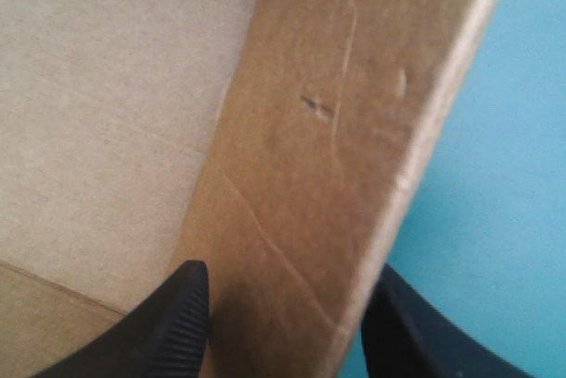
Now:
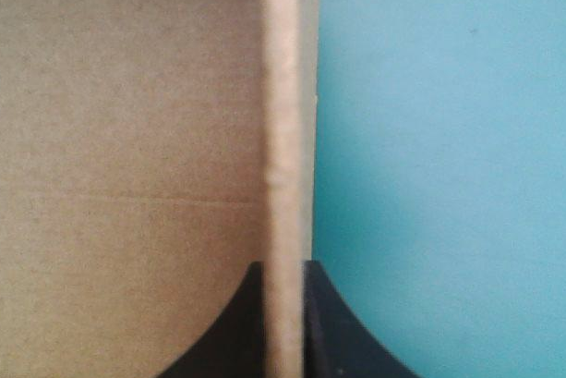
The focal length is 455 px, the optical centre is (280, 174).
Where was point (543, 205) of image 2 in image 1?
out of view
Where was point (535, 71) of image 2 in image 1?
out of view
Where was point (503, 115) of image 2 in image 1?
out of view
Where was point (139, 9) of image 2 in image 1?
out of view
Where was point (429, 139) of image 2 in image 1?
out of view
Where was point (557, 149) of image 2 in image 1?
out of view
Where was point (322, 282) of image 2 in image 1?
on the gripper
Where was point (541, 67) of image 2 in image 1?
out of view
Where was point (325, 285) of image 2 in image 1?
on the gripper
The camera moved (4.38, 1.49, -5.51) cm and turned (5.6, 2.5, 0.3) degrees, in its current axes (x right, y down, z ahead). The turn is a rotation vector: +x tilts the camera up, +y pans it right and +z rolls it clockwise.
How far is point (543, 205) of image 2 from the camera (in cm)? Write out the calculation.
In image 1: out of view, so can't triangulate
Estimated depth ≈ 22.1 cm
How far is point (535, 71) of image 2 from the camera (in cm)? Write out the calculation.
In image 1: out of view, so can't triangulate
Estimated depth ≈ 21.5 cm
